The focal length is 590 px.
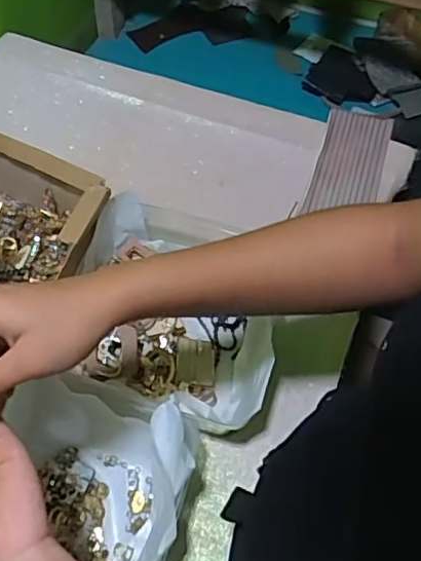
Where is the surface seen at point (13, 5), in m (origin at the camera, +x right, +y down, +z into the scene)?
(-0.314, -0.437, 0.860)

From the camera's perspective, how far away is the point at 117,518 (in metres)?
0.526

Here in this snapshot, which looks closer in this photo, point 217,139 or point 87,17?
point 217,139

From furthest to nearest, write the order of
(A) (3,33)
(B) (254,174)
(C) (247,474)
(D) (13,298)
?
1. (A) (3,33)
2. (B) (254,174)
3. (C) (247,474)
4. (D) (13,298)

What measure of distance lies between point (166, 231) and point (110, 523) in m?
0.304

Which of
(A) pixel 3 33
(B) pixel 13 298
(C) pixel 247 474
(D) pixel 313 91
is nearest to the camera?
(B) pixel 13 298

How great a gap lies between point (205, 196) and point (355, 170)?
0.620 feet

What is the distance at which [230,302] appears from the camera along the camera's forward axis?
1.280 ft

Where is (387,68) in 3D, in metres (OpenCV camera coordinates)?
(0.308, -0.370, 1.004)

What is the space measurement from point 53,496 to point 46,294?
24.6cm

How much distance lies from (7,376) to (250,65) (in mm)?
878

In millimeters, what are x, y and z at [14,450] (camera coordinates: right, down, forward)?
(-122, 103, 376)

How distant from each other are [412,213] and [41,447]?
1.233ft

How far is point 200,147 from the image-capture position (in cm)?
74.8

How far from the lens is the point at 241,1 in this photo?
3.778ft

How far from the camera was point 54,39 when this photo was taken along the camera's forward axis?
3.223 ft

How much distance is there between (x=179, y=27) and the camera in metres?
1.083

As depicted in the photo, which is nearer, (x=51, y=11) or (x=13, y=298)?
(x=13, y=298)

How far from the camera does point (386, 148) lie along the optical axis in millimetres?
750

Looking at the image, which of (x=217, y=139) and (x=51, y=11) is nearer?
(x=217, y=139)

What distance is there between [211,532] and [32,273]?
0.942 ft

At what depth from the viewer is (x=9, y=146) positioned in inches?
23.79

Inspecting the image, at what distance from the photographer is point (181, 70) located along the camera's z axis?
3.504 ft
